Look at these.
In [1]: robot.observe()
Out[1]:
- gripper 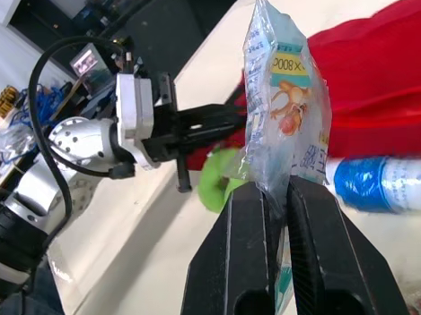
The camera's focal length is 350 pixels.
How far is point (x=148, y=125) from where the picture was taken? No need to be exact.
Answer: 29 cm.
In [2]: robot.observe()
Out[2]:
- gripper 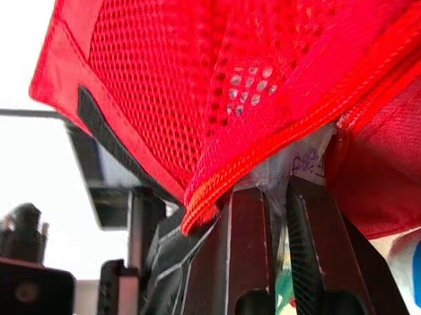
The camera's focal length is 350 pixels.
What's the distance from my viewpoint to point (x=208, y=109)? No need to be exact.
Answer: 10 cm.
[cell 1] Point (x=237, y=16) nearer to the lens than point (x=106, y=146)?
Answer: No.
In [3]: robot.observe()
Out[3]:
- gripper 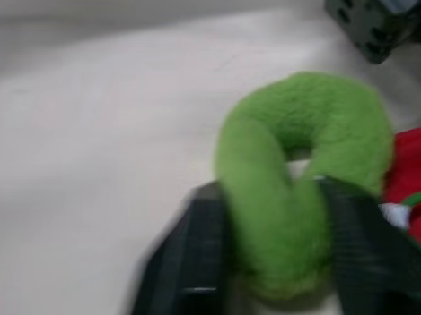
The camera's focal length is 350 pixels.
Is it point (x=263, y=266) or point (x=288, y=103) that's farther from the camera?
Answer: Point (x=288, y=103).
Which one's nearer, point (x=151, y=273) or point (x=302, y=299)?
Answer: Point (x=151, y=273).
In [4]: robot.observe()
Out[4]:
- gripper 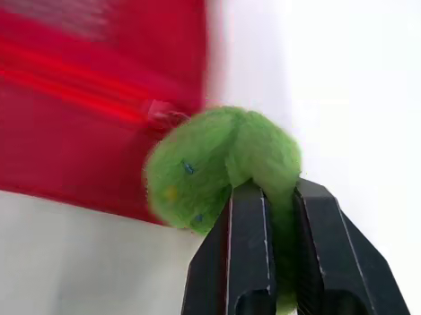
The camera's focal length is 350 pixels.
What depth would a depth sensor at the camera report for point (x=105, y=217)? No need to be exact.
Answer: 11 cm.
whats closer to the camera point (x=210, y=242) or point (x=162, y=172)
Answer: Point (x=210, y=242).
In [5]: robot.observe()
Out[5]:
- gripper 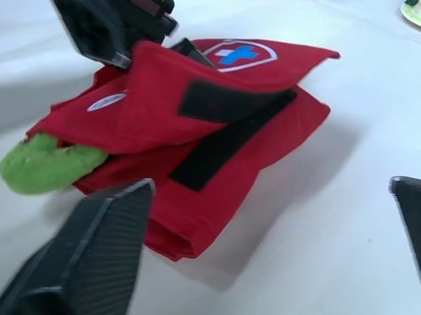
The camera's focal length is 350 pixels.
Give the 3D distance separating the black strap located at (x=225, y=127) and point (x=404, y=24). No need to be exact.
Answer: 45 cm.
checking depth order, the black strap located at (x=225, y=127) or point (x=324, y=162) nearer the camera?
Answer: The black strap located at (x=225, y=127).
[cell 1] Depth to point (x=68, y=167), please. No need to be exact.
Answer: 32 cm.
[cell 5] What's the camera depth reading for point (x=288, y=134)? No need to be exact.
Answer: 25 cm.
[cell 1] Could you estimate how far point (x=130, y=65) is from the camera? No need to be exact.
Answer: 30 cm.
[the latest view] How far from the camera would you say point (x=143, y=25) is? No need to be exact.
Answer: 25 cm.
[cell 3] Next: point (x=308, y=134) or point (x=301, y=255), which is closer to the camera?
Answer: Point (x=301, y=255).
